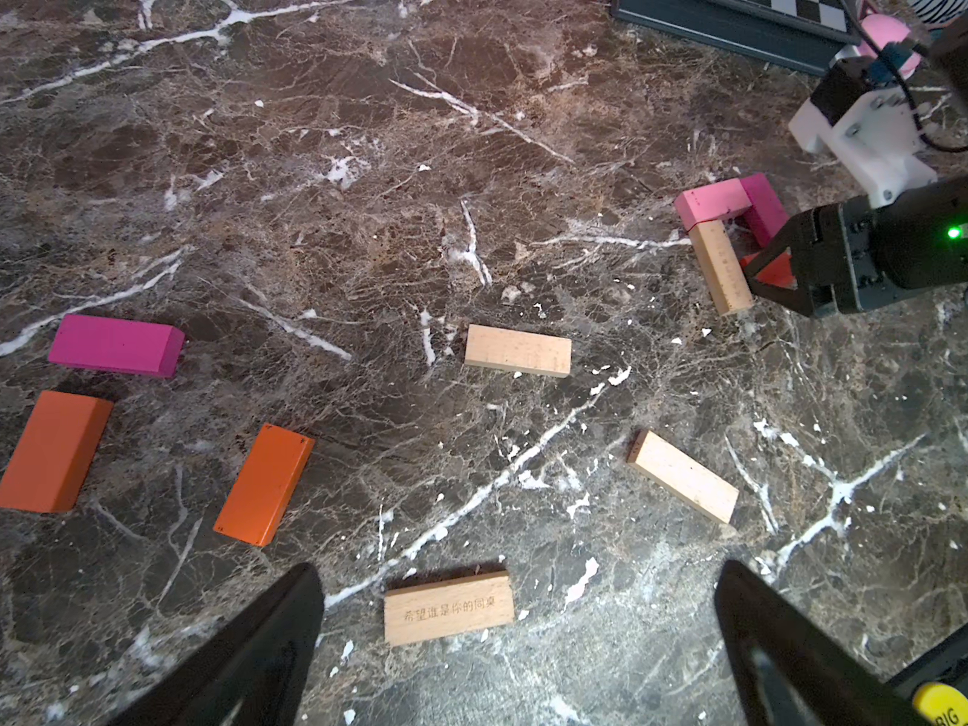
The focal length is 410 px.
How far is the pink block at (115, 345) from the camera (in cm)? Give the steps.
Real span ≈ 3.0 cm
Opposite edges: (113, 371), (119, 319)
Apparent span = √((119 - 113)² + (371 - 319)²) = 52 px
Depth = focal length × real span / apparent span = 410 × 3.0 / 52 = 23.7 cm
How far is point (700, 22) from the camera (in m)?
0.412
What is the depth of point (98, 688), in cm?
21.5
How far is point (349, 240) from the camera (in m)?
0.304
